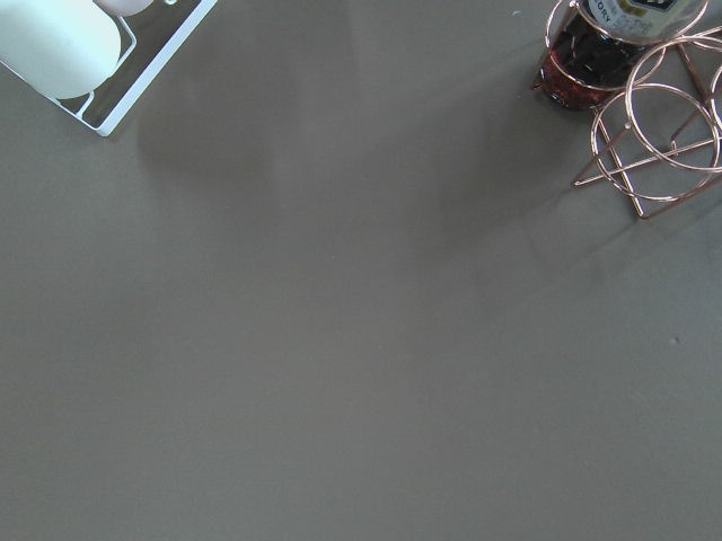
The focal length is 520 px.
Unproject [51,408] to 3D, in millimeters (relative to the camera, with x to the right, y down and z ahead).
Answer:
(-249, 108, 419)

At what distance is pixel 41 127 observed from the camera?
462mm

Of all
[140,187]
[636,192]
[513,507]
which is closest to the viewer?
[513,507]

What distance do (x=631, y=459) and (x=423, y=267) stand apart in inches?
8.19

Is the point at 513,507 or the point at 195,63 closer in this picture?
the point at 513,507

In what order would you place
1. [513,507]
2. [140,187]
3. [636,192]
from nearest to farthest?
1. [513,507]
2. [636,192]
3. [140,187]

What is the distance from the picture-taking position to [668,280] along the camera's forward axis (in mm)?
405

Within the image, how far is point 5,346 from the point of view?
430mm

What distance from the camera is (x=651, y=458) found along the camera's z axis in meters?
0.384

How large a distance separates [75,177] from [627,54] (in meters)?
0.441

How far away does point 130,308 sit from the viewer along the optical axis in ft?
1.408

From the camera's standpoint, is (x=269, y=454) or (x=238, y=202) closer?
(x=269, y=454)

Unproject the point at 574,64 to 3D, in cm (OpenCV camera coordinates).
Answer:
(15.6, -15.3, 38.3)

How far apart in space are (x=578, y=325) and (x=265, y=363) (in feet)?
0.802

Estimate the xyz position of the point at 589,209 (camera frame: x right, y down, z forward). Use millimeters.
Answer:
(182, -51, 418)

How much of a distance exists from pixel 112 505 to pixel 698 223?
50.7cm

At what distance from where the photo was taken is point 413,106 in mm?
442

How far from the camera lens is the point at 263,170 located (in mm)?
441

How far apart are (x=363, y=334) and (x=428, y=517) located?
14.3cm

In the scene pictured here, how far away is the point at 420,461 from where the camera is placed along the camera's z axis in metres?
0.394

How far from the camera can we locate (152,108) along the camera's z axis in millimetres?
457

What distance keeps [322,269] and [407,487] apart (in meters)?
0.179

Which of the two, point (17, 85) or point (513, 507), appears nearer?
point (513, 507)
